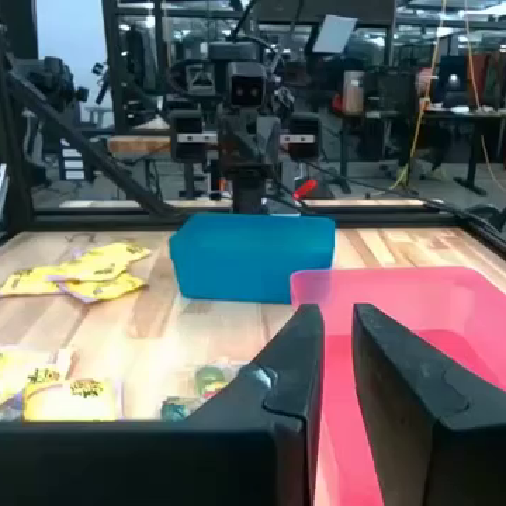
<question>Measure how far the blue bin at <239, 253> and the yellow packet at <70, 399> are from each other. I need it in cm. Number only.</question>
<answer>22.1</answer>
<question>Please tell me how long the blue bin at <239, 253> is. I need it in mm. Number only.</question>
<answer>178</answer>
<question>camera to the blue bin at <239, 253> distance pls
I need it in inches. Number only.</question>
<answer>19.5</answer>
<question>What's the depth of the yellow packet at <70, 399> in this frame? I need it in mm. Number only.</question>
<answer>329</answer>
